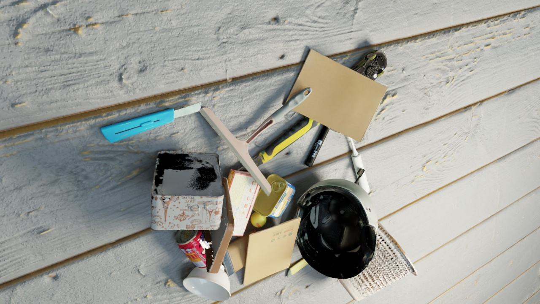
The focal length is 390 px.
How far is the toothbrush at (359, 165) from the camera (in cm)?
111.6
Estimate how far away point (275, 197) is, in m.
0.93
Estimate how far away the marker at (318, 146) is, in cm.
102.2
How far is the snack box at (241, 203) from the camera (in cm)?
89.8
